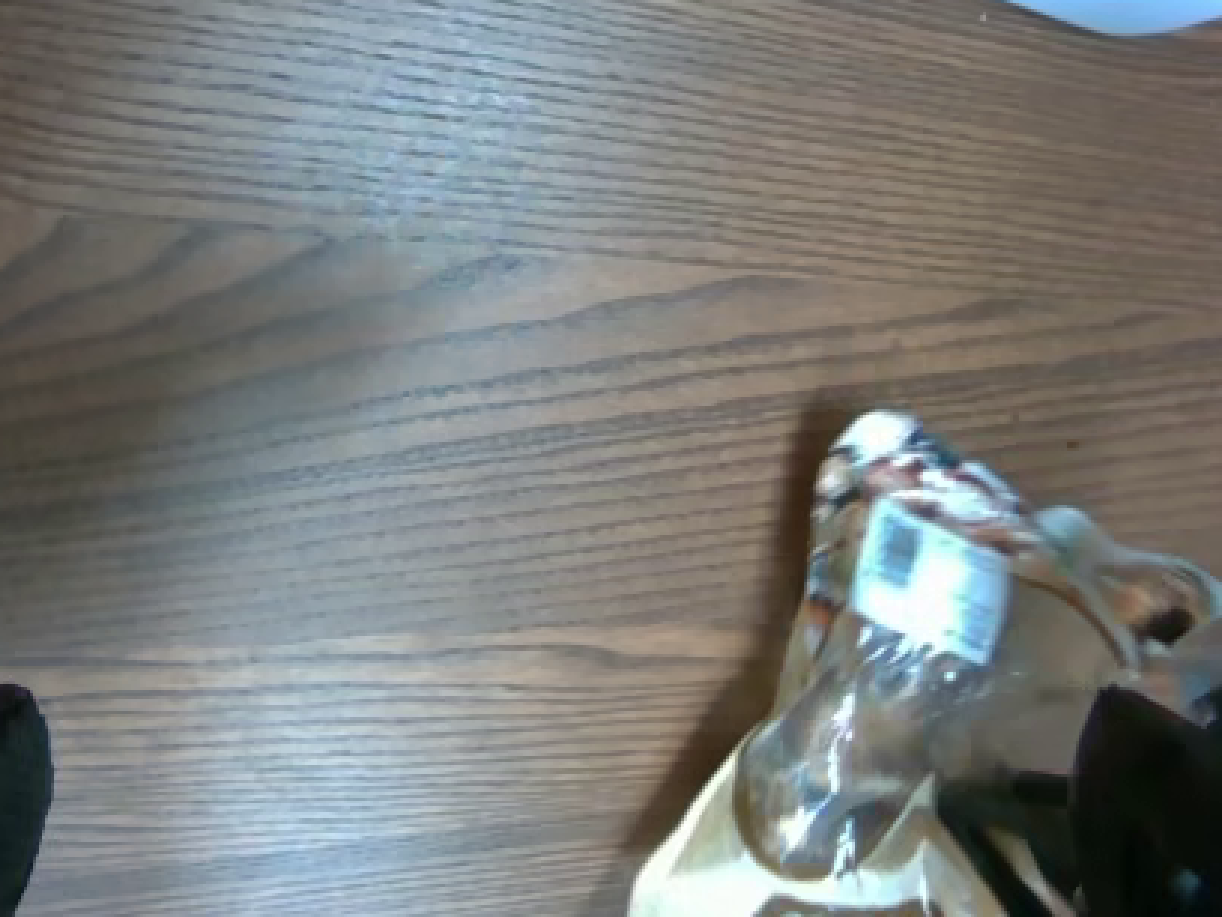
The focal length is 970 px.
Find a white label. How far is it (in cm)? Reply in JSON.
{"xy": [930, 577], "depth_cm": 31.1}
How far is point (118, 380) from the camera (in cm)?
25.4
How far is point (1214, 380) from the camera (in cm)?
38.7
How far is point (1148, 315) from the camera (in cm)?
36.7
